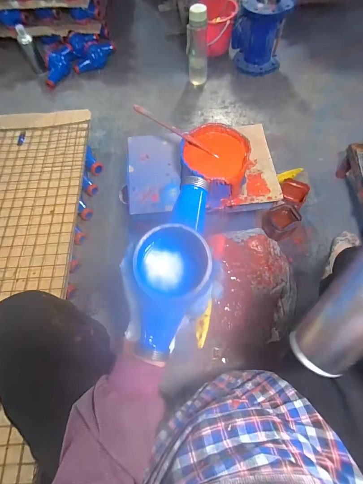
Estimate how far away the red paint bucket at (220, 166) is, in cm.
67.0
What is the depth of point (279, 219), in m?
0.827
